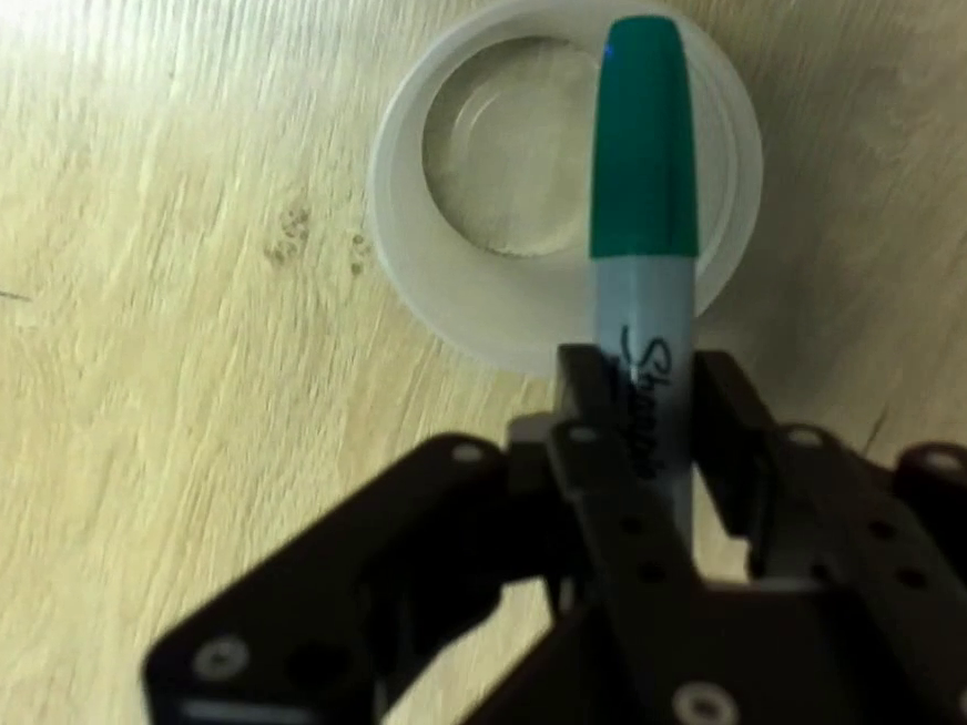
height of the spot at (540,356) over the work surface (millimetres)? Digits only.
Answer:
60
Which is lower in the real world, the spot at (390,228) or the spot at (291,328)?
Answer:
spot at (291,328)
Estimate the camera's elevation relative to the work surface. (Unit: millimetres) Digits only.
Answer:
307
